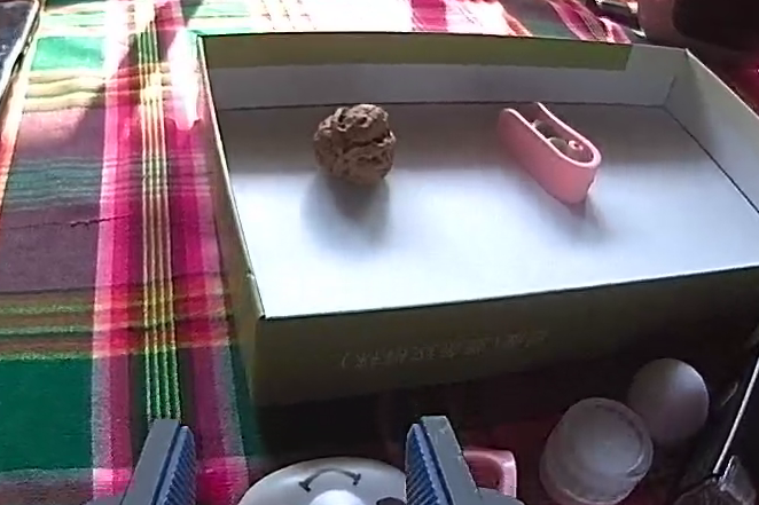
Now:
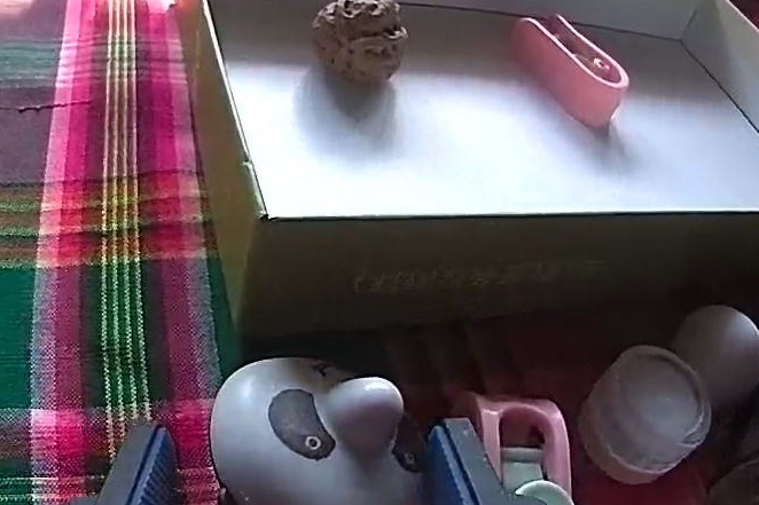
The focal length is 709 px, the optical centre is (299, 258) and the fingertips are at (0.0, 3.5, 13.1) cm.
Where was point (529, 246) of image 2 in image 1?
[500, 322]
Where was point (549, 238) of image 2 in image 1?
[519, 314]
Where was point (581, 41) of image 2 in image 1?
[558, 125]
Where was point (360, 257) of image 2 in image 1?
[347, 342]
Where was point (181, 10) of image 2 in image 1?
[203, 127]
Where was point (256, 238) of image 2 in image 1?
[258, 334]
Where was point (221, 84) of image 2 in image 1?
[229, 204]
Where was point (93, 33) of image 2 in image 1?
[129, 152]
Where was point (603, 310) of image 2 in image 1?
[572, 367]
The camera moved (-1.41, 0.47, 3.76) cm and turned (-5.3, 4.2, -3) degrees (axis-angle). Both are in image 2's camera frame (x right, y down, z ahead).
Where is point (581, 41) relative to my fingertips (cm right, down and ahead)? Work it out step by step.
In image 1: (558, 125)
Lens distortion: too large to triangulate
Depth by eye: about 23.5 cm
Right of the camera: about 10.3 cm
Down from the camera: about -7.9 cm
Offset = (right, down, depth) - fingertips = (10.3, -7.9, 23.5) - (0.0, 3.5, 13.1) = (10.3, -11.4, 10.4) cm
If I closed now, would that point be between the fingertips? no
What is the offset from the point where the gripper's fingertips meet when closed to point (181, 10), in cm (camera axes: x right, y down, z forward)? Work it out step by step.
In image 1: (203, 127)
Lens distortion: too large to triangulate
Depth by eye: about 20.9 cm
Right of the camera: about -3.7 cm
Down from the camera: about -7.7 cm
Offset = (right, down, depth) - fingertips = (-3.7, -7.7, 20.9) - (0.0, 3.5, 13.1) = (-3.7, -11.2, 7.8) cm
If I closed now, would that point be between the fingertips? no
